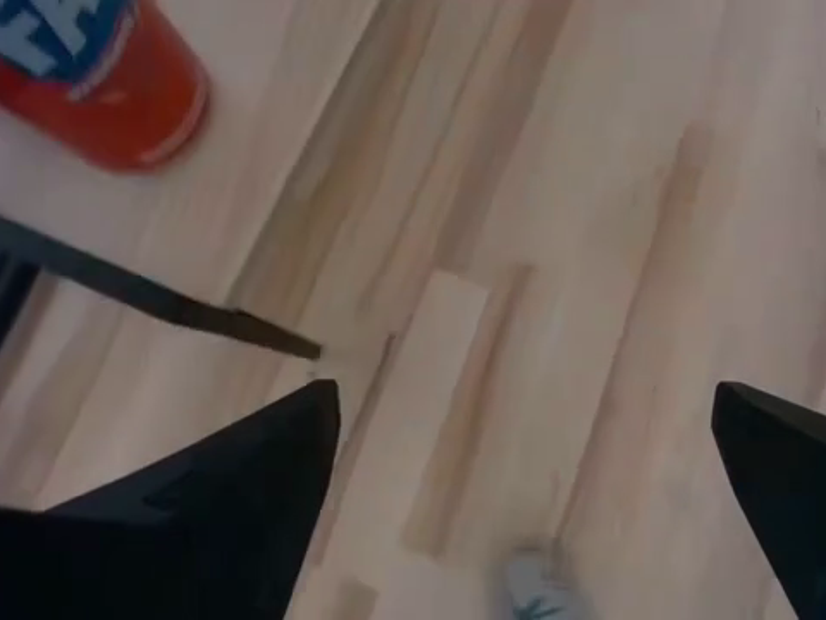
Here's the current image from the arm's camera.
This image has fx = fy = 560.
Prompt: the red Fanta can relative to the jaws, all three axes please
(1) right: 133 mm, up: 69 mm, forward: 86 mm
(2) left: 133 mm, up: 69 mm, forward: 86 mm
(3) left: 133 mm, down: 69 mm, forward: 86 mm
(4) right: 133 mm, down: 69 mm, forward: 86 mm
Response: (2) left: 133 mm, up: 69 mm, forward: 86 mm

